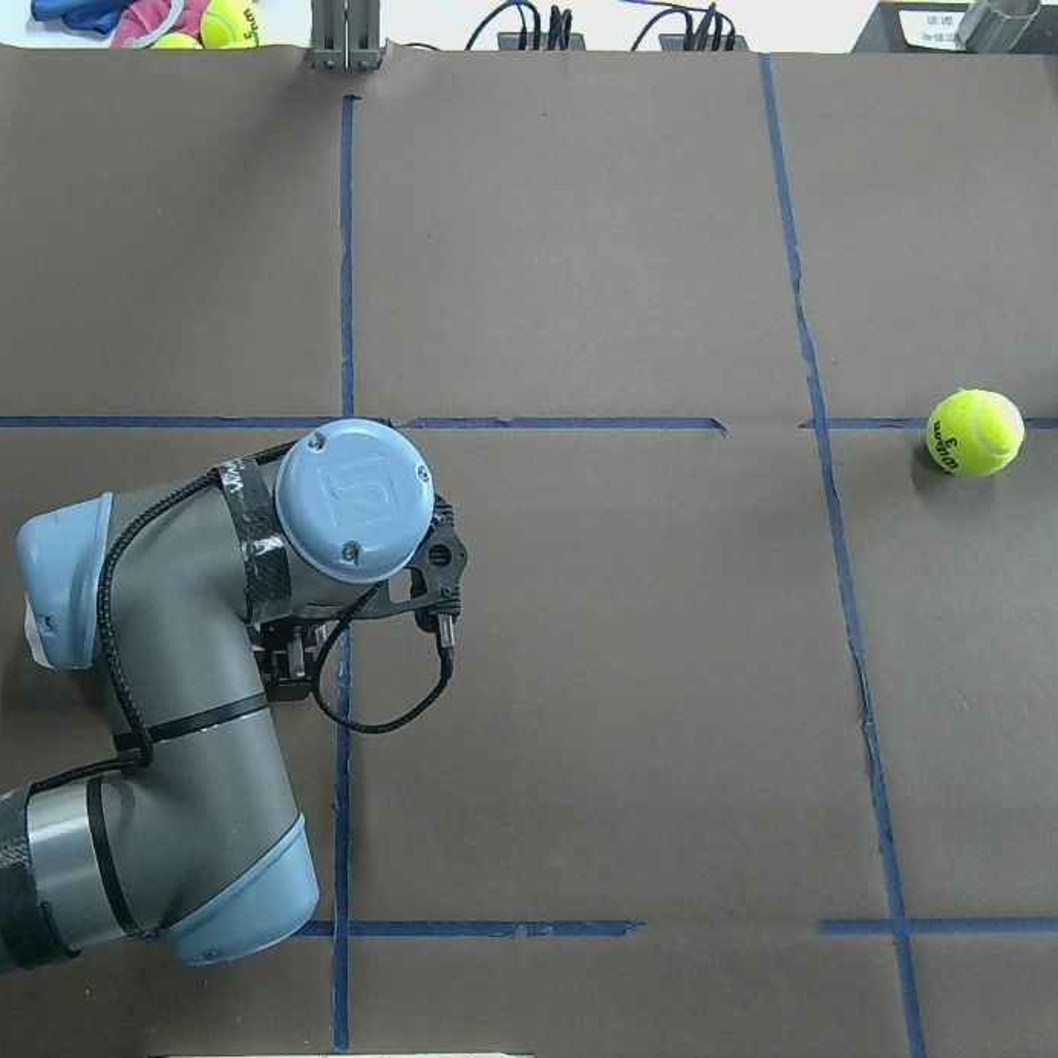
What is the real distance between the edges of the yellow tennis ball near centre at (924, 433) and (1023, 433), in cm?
6.9
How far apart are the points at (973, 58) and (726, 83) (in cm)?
24.4
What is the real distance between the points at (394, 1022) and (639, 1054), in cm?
16.8
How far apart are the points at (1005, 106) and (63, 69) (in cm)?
90.1
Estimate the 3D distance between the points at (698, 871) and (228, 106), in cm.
79.1
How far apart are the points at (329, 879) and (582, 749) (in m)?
0.21
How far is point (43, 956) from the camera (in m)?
0.49
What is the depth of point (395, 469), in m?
0.51
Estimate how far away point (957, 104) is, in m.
1.02
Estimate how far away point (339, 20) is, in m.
0.98
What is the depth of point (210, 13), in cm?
112.9
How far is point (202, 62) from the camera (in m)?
1.03
